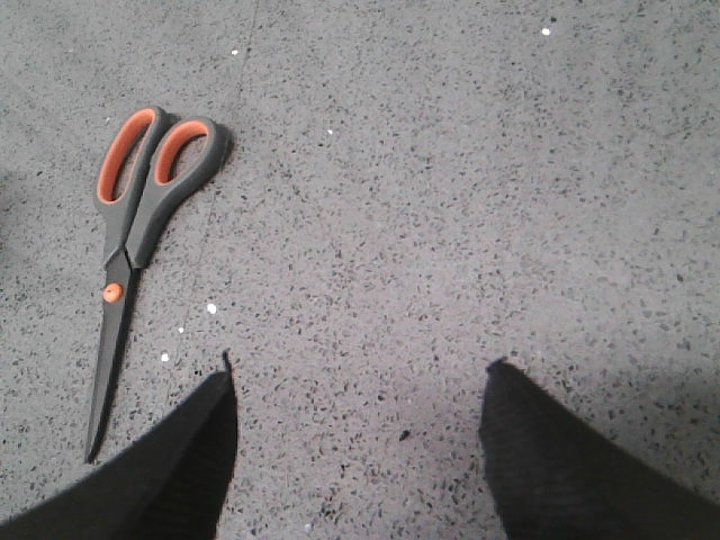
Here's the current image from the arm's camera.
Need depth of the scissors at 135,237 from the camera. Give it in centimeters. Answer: about 30 centimeters
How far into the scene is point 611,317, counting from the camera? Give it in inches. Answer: about 8 inches
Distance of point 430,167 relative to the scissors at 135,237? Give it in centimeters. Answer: about 16 centimeters
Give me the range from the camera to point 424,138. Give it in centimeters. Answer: about 28 centimeters
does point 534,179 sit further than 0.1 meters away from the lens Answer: yes
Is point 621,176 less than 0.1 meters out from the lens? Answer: no
